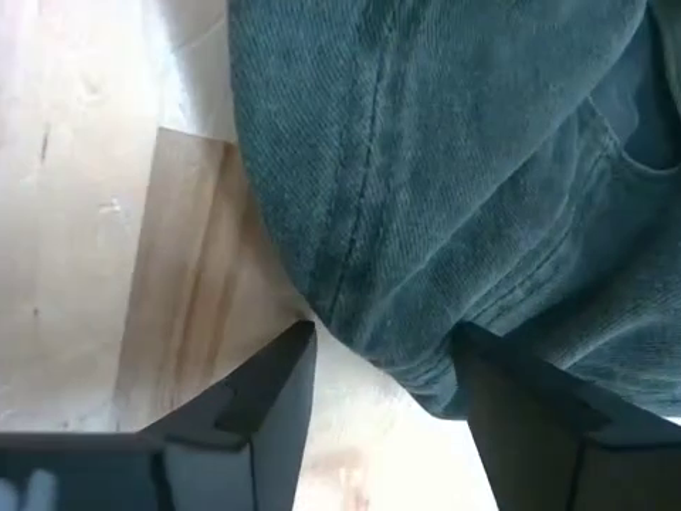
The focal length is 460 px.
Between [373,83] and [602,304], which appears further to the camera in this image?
[602,304]

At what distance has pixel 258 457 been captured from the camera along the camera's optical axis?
6.1cm

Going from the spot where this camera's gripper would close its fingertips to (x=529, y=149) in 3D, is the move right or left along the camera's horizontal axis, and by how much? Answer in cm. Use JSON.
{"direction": "right", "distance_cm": 2.8}

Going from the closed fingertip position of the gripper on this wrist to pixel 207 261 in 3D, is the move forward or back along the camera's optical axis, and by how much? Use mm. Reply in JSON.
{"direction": "back", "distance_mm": 22}

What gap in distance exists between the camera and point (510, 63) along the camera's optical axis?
0.088 metres

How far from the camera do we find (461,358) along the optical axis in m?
0.099

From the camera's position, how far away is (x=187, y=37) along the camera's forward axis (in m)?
0.073

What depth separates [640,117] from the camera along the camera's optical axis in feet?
0.372

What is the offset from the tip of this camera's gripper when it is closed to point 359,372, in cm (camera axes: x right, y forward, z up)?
(-0.5, 0.5, -1.0)

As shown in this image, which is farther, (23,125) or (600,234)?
(600,234)

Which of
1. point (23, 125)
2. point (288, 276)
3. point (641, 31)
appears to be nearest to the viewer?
point (23, 125)

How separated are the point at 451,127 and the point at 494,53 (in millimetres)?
16

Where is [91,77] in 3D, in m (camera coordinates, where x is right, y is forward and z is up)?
(-0.037, 0.068, 0.026)

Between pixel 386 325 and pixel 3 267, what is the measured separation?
0.068 metres

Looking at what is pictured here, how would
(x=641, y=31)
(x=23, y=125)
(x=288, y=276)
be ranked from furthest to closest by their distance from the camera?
(x=641, y=31) → (x=288, y=276) → (x=23, y=125)

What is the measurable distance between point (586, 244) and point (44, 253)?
4.46 inches

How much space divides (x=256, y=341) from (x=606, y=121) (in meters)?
0.096

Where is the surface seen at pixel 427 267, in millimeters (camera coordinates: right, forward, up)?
(18, 96, -3)

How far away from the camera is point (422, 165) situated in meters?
0.088

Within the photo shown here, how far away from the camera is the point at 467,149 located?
0.089 m

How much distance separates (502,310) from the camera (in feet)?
0.356

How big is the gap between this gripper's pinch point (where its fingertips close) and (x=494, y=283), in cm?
2.8

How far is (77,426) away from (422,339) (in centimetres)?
6.9

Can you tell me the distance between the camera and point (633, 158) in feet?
0.372

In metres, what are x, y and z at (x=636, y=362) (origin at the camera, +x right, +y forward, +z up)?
(0.072, 0.112, -0.026)

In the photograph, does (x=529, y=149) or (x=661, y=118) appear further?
(x=661, y=118)
